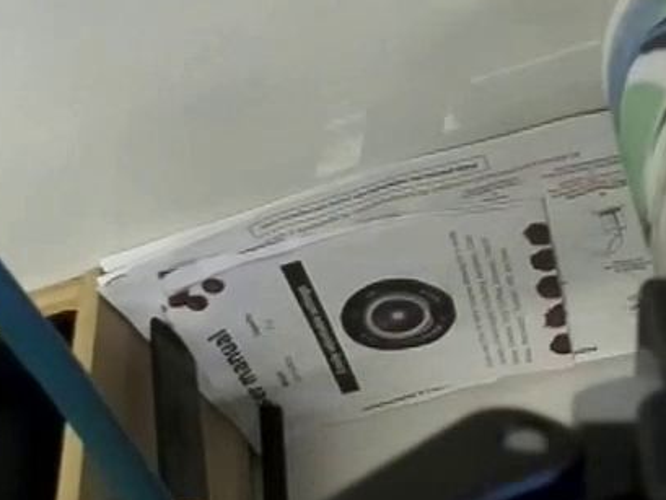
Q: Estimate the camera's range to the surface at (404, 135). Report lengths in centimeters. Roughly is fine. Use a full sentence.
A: The camera sees the surface at (404, 135) at a depth of 41 cm.
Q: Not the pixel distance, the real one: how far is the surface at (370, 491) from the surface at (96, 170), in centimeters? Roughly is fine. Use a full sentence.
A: The distance of the surface at (370, 491) from the surface at (96, 170) is about 32 cm.
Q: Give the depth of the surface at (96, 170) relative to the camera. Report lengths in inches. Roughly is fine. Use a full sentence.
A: From the viewpoint of this photo, the surface at (96, 170) is 16 in away.
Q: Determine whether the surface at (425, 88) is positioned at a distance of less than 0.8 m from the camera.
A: Yes
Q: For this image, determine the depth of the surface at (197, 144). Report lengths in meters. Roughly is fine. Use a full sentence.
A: The camera is separated from the surface at (197, 144) by 0.41 m.
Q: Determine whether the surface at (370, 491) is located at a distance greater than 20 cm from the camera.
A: No
